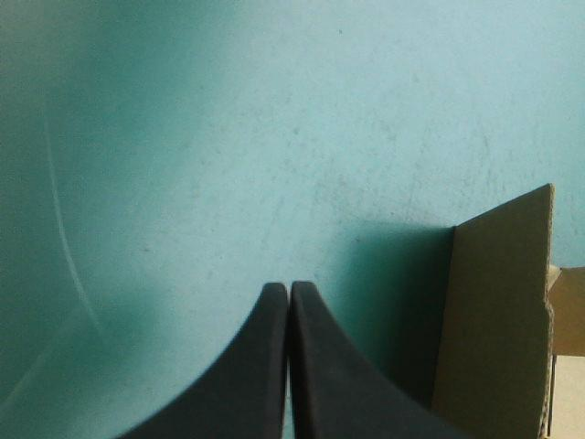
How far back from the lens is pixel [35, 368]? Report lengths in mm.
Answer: The depth is 211 mm.
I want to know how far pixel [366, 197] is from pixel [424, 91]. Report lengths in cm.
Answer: Around 11.1 cm, point to point.
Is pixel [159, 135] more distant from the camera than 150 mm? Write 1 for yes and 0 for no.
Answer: 1
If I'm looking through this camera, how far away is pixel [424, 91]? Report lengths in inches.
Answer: Around 14.2 in.
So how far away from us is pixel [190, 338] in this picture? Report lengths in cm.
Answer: I'd estimate 24.3 cm.
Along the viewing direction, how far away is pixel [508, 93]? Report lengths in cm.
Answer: It's about 40.6 cm away.
